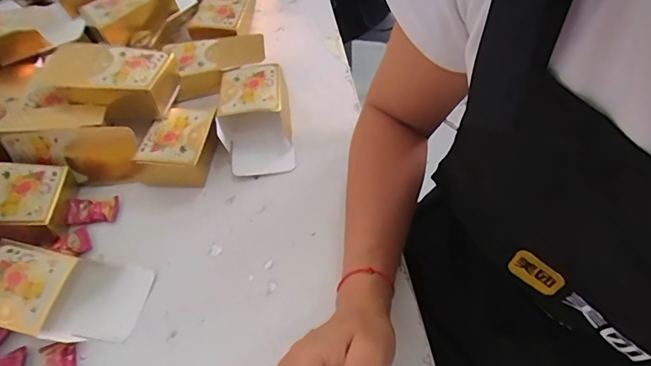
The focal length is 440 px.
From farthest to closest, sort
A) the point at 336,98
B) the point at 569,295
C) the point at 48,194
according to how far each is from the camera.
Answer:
the point at 336,98, the point at 48,194, the point at 569,295

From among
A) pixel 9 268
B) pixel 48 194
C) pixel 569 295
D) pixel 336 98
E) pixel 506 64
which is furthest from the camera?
pixel 336 98

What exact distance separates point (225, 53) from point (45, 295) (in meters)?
0.34

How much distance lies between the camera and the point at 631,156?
0.21 meters

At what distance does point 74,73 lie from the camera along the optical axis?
1.576ft

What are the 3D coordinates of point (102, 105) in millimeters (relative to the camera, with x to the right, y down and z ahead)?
(-244, -85, 477)

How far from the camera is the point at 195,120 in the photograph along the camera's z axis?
0.48 m

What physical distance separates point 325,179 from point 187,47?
0.877 ft

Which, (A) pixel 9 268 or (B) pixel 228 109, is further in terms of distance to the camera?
(B) pixel 228 109

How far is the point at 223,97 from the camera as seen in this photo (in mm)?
493

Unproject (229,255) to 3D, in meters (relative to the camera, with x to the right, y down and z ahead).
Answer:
(-0.093, 0.070, 0.423)

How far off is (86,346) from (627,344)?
0.41m

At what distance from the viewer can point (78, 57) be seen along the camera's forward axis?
19.47 inches

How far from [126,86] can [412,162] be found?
31.2 centimetres

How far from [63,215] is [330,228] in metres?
0.29

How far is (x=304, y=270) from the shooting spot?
40.8 cm

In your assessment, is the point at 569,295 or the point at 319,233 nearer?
the point at 569,295

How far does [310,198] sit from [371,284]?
0.15 m

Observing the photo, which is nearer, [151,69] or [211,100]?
[151,69]

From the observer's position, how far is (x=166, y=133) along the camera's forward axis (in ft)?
1.55

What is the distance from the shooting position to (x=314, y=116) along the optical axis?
527 millimetres

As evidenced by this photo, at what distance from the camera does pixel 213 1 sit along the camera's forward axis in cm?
61.3

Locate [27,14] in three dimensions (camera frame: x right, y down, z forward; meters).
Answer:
(-0.401, -0.227, 0.588)
